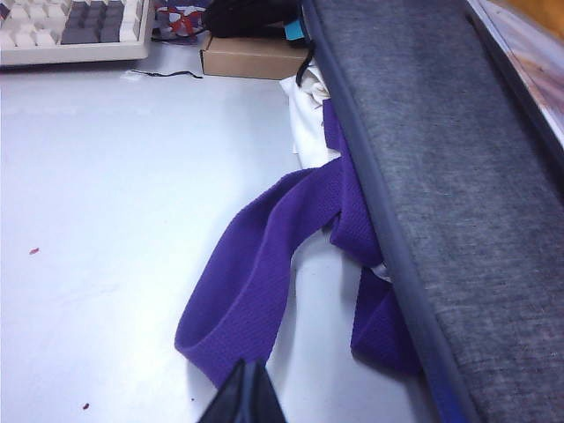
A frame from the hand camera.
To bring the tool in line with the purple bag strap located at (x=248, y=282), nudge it left.
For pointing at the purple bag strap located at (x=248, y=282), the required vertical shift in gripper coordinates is down.
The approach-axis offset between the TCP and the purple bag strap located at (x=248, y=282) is 3.7 inches.
